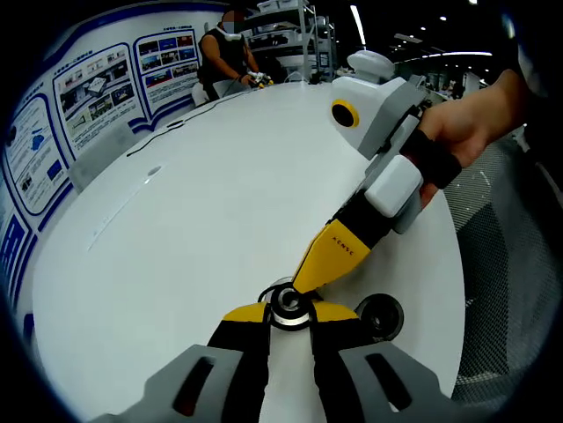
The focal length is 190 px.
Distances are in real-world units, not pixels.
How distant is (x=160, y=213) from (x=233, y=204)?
0.133m

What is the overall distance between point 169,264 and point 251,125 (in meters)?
0.436

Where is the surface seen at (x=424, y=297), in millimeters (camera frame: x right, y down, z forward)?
(132, 77, 129)

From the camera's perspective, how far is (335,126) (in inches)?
6.11

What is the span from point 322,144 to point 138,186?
42.6cm

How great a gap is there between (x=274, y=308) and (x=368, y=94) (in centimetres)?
17.0

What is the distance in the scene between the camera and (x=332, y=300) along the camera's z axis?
0.480 ft

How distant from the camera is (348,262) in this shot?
96mm

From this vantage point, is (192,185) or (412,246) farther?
(192,185)

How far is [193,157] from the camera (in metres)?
0.382

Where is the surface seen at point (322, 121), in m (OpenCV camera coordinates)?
(0.098, -0.257, 0.452)

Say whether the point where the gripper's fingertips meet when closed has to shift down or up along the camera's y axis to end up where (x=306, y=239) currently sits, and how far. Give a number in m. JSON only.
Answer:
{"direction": "up", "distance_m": 0.035}

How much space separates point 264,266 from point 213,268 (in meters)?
0.055

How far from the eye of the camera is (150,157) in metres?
0.461

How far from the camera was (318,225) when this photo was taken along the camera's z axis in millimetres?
207

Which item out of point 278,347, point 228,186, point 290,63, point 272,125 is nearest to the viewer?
point 278,347

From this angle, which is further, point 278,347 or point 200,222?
point 200,222

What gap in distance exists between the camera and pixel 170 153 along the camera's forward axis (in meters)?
0.435

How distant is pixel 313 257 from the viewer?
102 mm

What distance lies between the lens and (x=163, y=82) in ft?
4.692

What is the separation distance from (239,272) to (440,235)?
0.239 metres

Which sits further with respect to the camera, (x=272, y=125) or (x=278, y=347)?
(x=272, y=125)

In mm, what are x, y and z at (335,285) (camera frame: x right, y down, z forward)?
(45, 62, 156)

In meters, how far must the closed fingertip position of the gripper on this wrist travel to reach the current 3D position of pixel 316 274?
0.032

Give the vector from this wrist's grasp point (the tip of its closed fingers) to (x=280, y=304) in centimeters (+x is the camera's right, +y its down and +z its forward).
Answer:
(-0.8, 0.7, 1.4)

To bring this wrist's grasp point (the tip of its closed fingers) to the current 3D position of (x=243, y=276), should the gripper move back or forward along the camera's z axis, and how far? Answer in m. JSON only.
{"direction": "forward", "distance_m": 0.056}

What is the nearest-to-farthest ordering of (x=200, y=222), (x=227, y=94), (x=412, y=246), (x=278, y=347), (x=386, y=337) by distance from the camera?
(x=386, y=337) < (x=278, y=347) < (x=412, y=246) < (x=200, y=222) < (x=227, y=94)
